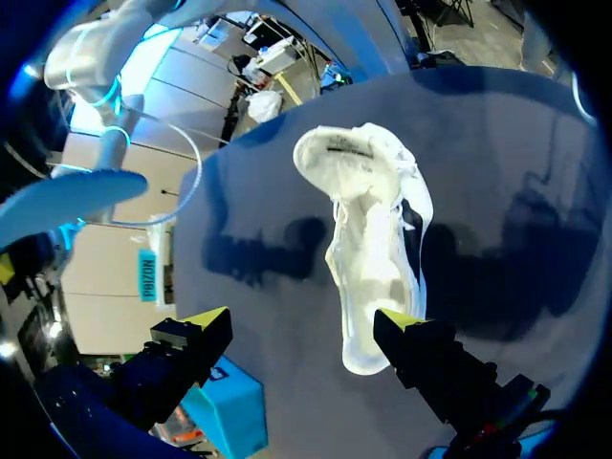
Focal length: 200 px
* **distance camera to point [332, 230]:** 0.309 metres.
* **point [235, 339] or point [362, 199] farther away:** Point [235, 339].
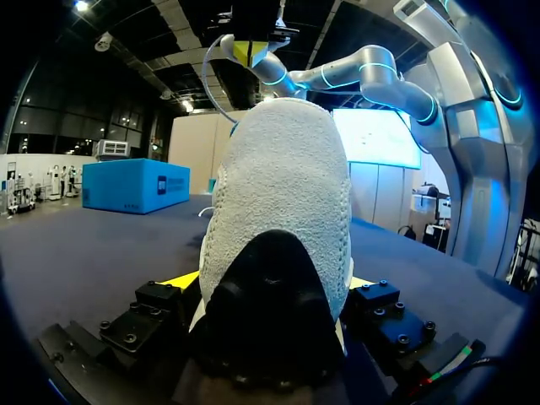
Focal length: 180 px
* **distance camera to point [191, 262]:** 0.181 metres.
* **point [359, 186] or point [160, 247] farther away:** Point [359, 186].
